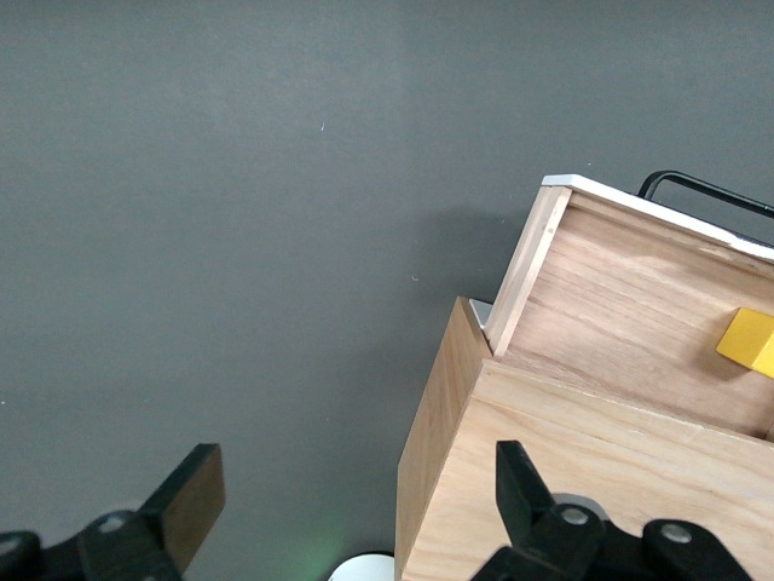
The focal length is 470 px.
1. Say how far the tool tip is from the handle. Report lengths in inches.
Roughly 14.9 in.
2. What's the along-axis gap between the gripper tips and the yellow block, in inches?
Around 10.2 in to go.
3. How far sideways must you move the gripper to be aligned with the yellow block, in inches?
Looks like 13.1 in right.
